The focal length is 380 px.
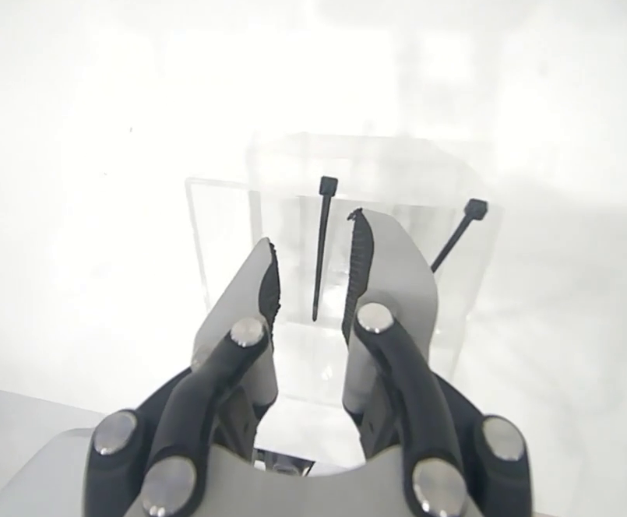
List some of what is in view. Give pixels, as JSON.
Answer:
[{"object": "clear holder", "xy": [219, 230]}, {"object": "upright zip tie", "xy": [322, 244]}]

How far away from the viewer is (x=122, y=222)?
0.569 ft

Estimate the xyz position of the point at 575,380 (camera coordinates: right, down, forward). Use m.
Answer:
(0.123, 0.057, 0.164)

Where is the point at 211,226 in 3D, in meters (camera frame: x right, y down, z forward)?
(-0.046, -0.015, 0.164)

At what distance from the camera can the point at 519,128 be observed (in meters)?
0.118

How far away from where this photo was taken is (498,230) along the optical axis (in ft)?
0.450

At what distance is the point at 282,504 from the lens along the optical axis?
0.067 m

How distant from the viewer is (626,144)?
0.372 ft

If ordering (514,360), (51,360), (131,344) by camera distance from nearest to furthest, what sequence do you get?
(514,360), (131,344), (51,360)

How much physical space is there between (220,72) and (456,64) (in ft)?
0.273

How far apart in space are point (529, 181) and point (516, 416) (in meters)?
0.127

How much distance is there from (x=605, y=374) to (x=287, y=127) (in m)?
0.178

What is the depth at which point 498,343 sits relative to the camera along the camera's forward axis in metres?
0.164

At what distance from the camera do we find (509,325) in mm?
157

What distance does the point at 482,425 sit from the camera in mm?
65

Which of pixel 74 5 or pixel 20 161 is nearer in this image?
pixel 74 5

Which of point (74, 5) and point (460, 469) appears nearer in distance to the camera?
point (460, 469)
